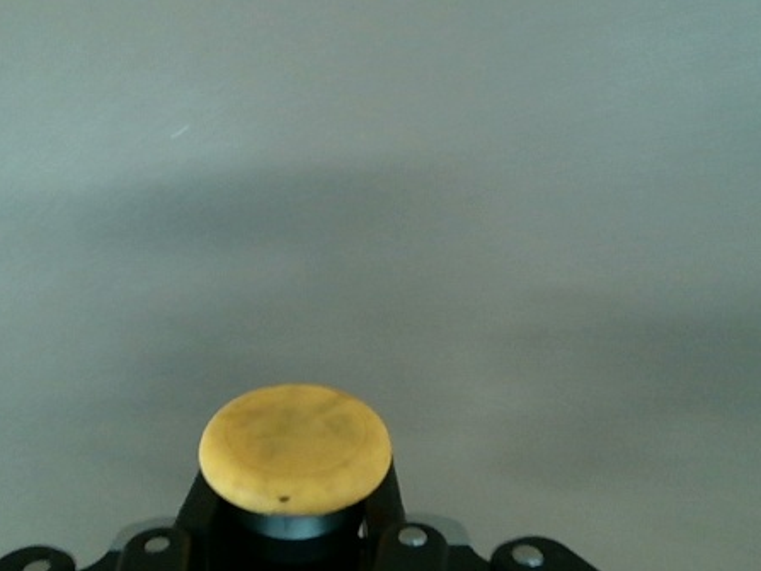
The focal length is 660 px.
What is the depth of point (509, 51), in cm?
24.0
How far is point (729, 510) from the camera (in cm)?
25.0
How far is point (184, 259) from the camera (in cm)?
28.0
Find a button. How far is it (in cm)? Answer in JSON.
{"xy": [293, 449], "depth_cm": 13.3}
